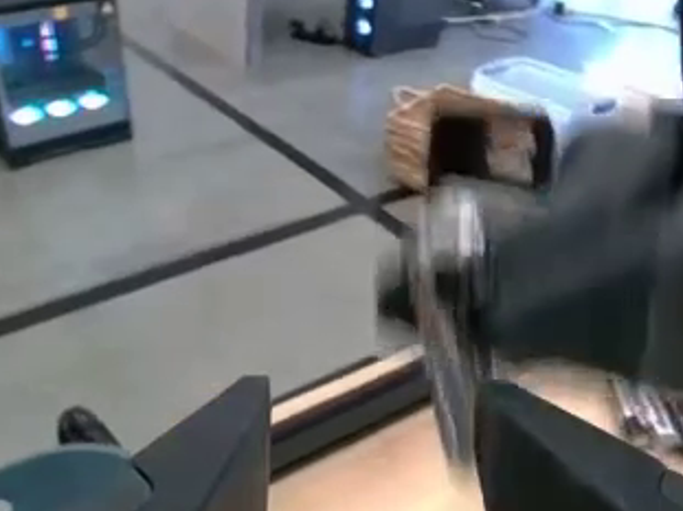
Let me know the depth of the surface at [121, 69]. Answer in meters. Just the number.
2.525
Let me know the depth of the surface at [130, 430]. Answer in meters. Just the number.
1.449
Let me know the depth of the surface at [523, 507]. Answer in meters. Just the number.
0.085
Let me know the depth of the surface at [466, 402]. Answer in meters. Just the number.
0.123
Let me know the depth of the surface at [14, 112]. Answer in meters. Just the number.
2.347
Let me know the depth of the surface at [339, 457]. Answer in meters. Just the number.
0.370
